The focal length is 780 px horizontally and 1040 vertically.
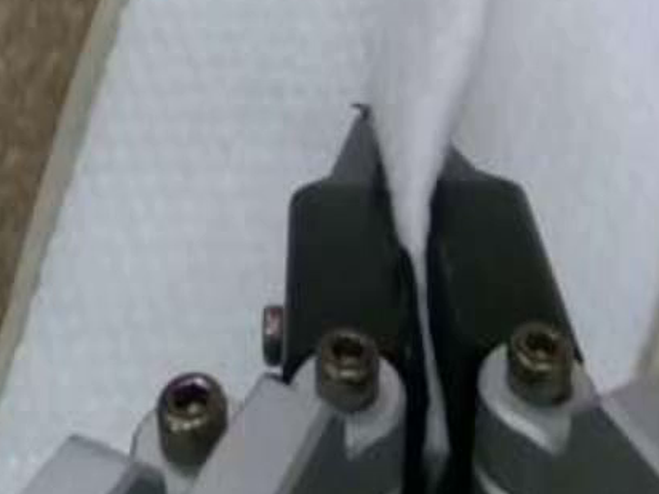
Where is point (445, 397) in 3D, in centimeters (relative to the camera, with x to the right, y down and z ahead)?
(1.5, 1.4, 10.2)

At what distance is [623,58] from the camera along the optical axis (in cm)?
13.7

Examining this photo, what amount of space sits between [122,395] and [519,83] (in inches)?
3.18

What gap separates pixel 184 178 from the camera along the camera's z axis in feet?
0.475

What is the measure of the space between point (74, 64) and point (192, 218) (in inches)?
1.50

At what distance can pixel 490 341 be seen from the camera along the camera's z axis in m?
0.096

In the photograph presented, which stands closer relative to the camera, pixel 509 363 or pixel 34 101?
pixel 509 363

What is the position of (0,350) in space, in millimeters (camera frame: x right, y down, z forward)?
(-60, 14, 142)

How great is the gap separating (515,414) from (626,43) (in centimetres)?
7.2

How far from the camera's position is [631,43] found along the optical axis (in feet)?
0.451

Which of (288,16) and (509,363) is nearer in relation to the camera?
(509,363)

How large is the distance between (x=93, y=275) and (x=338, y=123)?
0.164 ft

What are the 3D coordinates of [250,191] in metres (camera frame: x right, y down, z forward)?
(-0.015, -0.008, 0.143)

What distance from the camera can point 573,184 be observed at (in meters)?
0.135

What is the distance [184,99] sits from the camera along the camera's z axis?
148mm

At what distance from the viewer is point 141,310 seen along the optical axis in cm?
14.1

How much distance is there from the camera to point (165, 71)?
0.150m

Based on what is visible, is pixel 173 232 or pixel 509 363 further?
pixel 173 232

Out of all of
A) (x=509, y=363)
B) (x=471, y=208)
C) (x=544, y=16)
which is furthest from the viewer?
(x=544, y=16)

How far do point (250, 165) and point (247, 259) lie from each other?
0.53 inches

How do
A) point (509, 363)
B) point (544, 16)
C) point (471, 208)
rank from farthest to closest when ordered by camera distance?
1. point (544, 16)
2. point (471, 208)
3. point (509, 363)

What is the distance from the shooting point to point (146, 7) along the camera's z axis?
0.504 ft
